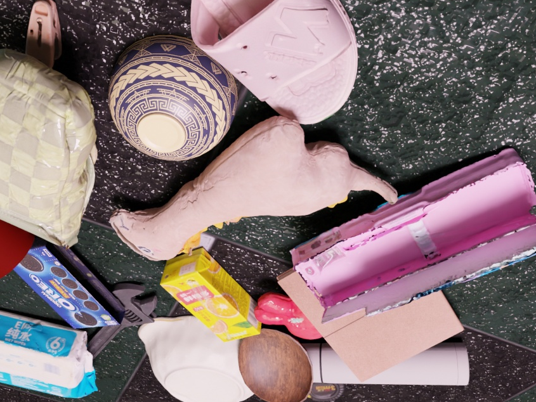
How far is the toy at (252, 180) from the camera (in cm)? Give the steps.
Edges: (109, 224), (354, 162)
Actual size across the view ≈ 25.2 cm
Apparent size = sqrt((354 - 109)^2 + (224 - 162)^2) = 253 px
Focal length ≈ 580 px
Distance from the camera = focal length * actual size / apparent size = 580 * 25.2 / 253 = 57.8 cm
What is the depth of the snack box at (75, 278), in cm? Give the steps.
Edges: (34, 239), (120, 323)
Actual size across the view ≈ 14.7 cm
Apparent size = sqrt((120 - 34)^2 + (323 - 239)^2) = 120 px
Distance from the camera = focal length * actual size / apparent size = 580 * 14.7 / 120 = 71.0 cm
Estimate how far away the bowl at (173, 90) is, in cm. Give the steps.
Edges: (108, 98), (238, 97)
Actual size across the view ≈ 11.1 cm
Apparent size = sqrt((238 - 108)^2 + (98 - 97)^2) = 130 px
Distance from the camera = focal length * actual size / apparent size = 580 * 11.1 / 130 = 49.5 cm
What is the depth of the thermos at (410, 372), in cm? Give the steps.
Edges: (310, 363), (468, 363)
Actual size across the view ≈ 20.5 cm
Apparent size = 468 - 310 = 158 px
Distance from the camera = focal length * actual size / apparent size = 580 * 20.5 / 158 = 75.3 cm
